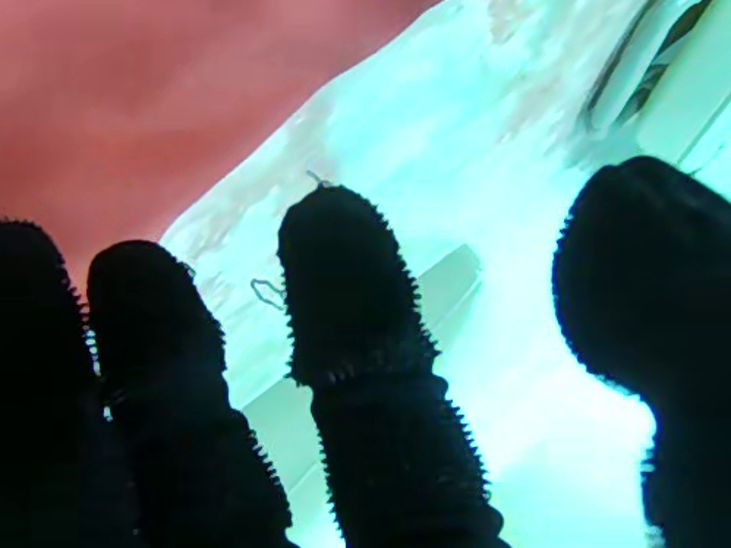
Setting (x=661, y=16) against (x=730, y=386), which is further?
(x=661, y=16)

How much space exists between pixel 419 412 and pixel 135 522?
0.041 metres

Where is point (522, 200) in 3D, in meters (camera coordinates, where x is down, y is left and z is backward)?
(-0.056, -0.120, -0.652)

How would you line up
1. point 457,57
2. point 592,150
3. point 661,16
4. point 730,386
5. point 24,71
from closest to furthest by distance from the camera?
point 730,386
point 24,71
point 457,57
point 661,16
point 592,150

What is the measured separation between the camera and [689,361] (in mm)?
74

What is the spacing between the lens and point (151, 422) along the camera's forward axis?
4.00 inches

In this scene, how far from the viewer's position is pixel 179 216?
10.63 inches

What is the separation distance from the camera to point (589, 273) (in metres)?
0.085

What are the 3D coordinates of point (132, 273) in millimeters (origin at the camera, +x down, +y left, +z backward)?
(0, 33, -112)

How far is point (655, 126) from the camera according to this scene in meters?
0.613

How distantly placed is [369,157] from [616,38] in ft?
0.754

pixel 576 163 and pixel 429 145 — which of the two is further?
pixel 576 163

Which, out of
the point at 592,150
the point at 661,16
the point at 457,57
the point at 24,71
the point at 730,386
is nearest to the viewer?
the point at 730,386

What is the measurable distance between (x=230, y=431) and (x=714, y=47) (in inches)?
20.97

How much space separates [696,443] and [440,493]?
0.040m

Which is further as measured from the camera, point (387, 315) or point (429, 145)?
point (429, 145)

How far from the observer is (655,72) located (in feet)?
1.884

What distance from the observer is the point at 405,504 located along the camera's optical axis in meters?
0.104

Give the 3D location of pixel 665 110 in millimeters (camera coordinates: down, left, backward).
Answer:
(-113, -207, -601)

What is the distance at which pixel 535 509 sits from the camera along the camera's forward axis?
0.508 m

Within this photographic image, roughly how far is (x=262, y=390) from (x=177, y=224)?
0.248m

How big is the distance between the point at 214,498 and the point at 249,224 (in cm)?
22.7

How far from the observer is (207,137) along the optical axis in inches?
9.72
